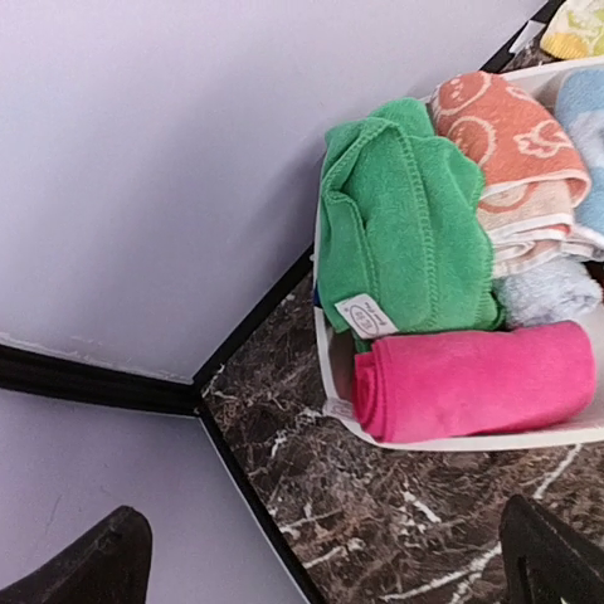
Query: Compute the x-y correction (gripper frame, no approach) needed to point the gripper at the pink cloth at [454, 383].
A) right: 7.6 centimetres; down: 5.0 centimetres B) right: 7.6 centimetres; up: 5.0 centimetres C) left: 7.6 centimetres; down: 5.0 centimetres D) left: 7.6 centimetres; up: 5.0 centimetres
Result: A)
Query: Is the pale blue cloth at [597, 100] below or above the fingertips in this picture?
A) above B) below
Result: A)
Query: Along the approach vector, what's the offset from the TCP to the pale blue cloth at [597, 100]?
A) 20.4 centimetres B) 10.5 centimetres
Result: A)
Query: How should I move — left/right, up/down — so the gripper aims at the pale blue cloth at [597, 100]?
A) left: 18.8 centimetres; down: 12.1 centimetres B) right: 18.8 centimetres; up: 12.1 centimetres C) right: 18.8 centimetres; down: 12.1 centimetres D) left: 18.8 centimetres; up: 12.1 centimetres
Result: B)
